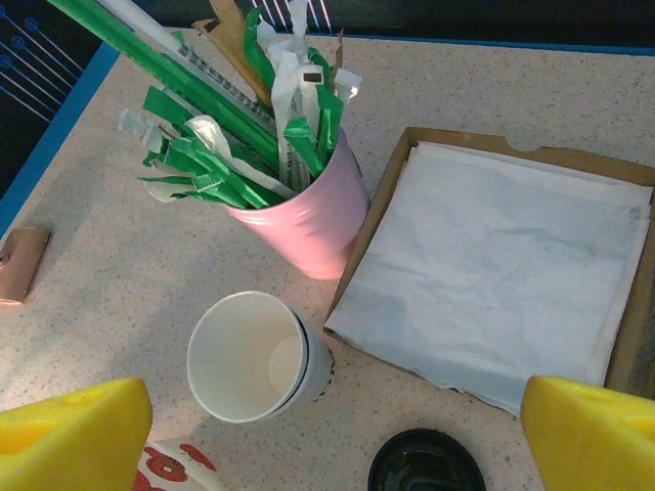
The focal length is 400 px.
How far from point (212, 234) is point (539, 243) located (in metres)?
0.347

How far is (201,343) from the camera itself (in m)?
0.291

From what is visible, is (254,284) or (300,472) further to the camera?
(254,284)

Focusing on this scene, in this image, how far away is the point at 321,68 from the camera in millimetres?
226

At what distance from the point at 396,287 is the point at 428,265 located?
0.035 metres

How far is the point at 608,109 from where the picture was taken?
391mm

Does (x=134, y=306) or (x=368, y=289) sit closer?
(x=368, y=289)

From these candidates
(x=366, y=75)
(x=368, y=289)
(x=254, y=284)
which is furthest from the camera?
(x=366, y=75)

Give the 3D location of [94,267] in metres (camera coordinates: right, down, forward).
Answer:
(-0.303, 0.023, 0.514)

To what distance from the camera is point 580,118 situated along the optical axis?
39.7 cm

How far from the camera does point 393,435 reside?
1.121 feet

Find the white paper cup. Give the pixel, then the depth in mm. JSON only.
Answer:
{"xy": [256, 356], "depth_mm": 355}

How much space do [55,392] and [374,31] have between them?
598 millimetres

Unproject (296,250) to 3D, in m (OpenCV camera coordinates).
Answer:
(-0.028, 0.000, 0.341)

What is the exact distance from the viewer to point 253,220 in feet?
0.954

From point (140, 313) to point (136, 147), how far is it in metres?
0.255

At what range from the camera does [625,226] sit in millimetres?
313

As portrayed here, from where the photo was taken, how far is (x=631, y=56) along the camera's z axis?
1.329ft

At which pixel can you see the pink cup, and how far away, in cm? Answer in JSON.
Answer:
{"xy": [310, 222], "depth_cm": 30.2}
